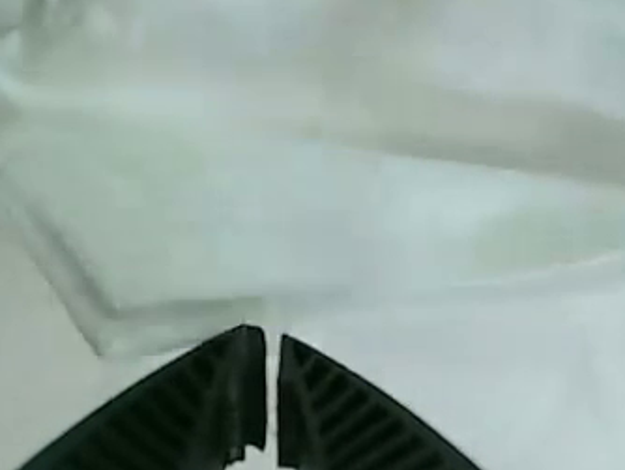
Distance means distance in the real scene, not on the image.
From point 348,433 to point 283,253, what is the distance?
0.051 meters

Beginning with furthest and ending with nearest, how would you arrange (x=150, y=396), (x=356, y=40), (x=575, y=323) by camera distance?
1. (x=575, y=323)
2. (x=356, y=40)
3. (x=150, y=396)

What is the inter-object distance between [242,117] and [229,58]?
0.011 meters

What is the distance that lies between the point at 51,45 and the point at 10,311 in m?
0.056

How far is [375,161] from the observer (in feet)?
0.481

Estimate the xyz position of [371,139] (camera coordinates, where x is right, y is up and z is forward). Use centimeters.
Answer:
(1.0, 1.6, 14.4)

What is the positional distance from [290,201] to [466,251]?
0.033 metres

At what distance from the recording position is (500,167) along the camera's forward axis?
0.476ft

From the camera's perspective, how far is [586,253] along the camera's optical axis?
0.151 metres

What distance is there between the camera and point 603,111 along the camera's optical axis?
138 mm

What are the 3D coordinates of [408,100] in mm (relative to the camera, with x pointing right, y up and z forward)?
(16, 22, 140)

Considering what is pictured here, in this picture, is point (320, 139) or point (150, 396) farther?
point (320, 139)

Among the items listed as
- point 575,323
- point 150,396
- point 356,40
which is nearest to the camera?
point 150,396

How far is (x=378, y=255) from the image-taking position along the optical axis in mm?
152

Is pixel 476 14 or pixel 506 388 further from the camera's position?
pixel 506 388

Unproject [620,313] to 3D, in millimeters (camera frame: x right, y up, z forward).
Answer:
(57, -15, 157)

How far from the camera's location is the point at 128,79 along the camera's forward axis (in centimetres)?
14.1

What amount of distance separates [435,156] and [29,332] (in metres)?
0.088

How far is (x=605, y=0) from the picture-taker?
13.0cm

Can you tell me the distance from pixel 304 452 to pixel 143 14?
0.073 m

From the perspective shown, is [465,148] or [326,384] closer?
[326,384]

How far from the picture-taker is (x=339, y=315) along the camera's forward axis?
15.6 cm

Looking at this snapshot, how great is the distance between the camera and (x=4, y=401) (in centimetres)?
17.8
